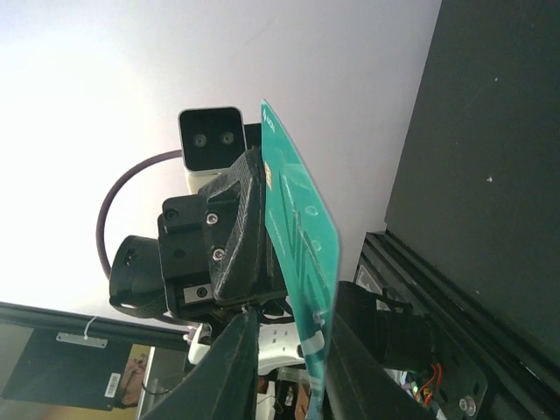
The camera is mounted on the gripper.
Input: The spot at pixel <489, 292> vs the spot at pixel <319, 209>: is the first one farther from the camera?
Output: yes
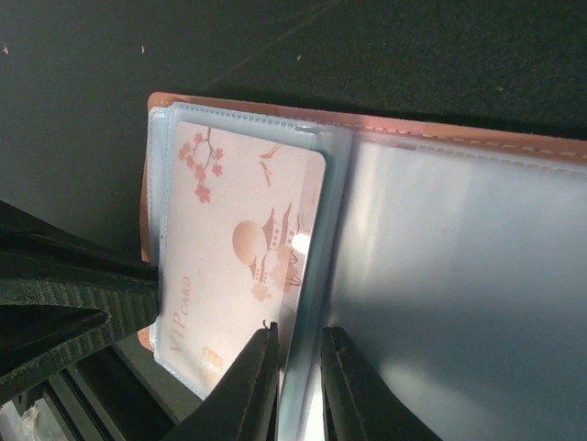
Input: The spot at pixel <323, 376> vs the spot at pixel <151, 315>: is the first one farther from the camera?
Output: no
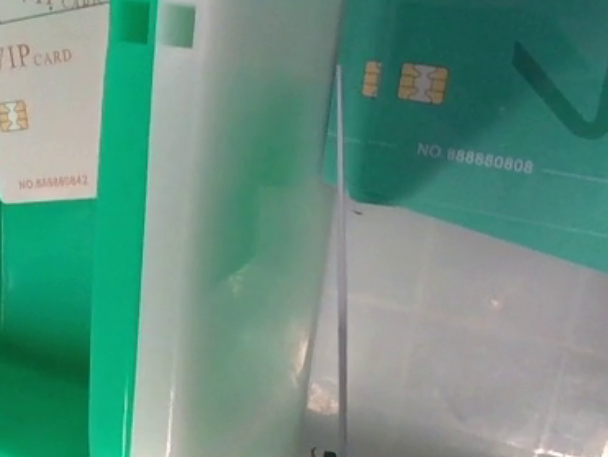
Input: The spot at pixel <89, 266> vs the spot at pixel <472, 180>: is the first one farther from the camera?
Output: yes
